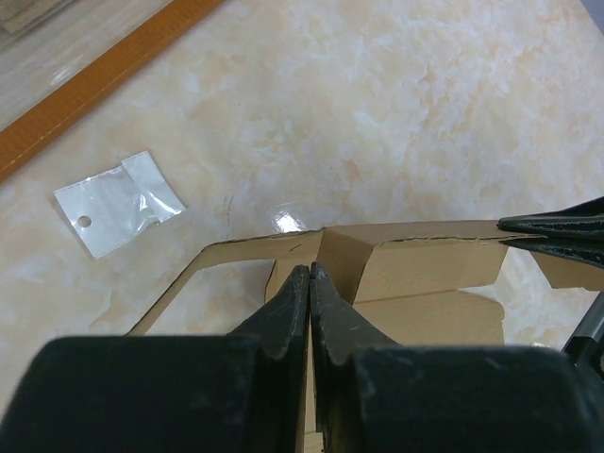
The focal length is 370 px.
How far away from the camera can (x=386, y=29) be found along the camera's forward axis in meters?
0.361

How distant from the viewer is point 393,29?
0.363m

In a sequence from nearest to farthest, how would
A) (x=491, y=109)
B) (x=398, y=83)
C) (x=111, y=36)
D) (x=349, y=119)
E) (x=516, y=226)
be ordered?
1. (x=516, y=226)
2. (x=111, y=36)
3. (x=349, y=119)
4. (x=398, y=83)
5. (x=491, y=109)

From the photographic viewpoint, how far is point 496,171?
0.380 meters

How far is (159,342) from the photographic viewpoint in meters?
0.035

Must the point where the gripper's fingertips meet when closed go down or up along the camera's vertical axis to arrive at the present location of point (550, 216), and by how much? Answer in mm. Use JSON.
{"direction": "up", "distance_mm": 24}

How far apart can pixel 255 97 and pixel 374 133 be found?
0.111m

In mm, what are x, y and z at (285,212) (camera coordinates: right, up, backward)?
(-17, 11, -297)

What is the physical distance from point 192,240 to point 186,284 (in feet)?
0.106

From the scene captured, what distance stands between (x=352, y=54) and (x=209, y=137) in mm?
160

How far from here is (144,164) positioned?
10.28 inches

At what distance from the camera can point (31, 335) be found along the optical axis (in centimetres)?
22.9

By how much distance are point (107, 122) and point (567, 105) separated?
19.31 inches

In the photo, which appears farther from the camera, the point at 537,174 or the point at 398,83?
the point at 537,174

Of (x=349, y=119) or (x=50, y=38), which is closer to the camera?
(x=50, y=38)

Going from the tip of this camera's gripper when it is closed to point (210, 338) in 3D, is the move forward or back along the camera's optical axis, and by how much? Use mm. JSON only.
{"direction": "back", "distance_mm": 114}

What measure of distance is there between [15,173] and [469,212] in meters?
0.371

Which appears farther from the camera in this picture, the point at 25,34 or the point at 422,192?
the point at 422,192

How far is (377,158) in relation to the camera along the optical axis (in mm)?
334

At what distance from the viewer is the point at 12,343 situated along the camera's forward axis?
0.225 metres

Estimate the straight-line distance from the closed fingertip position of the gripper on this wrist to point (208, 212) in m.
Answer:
0.151

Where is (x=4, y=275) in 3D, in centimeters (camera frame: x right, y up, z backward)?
(-19.0, -3.0, -22.9)

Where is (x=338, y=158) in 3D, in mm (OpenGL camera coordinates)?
(27, 60, -321)

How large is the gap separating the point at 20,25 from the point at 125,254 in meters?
0.160

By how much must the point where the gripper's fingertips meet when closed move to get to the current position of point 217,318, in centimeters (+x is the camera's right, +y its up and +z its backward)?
(-6.6, -4.7, -11.8)

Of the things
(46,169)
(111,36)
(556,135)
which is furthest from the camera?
(556,135)

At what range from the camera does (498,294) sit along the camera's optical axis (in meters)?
0.356
